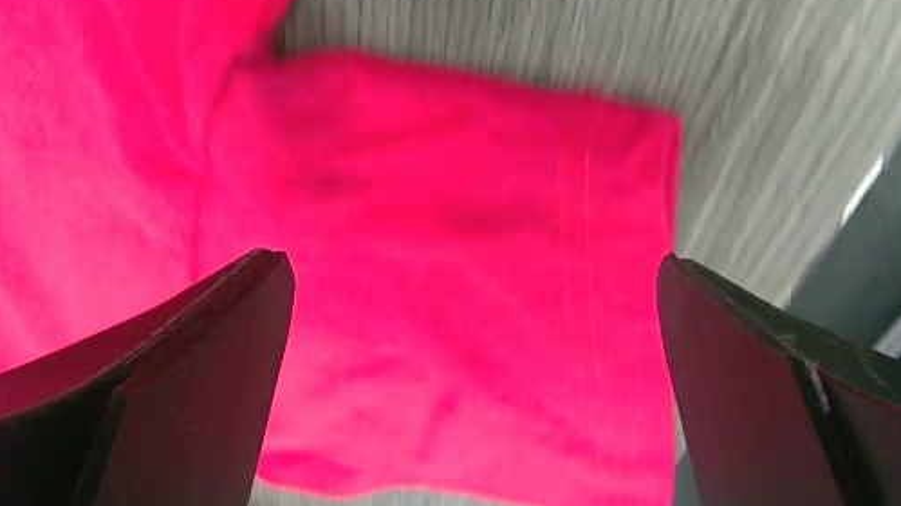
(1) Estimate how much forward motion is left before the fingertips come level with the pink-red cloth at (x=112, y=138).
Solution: 4.9 centimeters forward.
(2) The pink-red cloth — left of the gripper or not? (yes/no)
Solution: yes
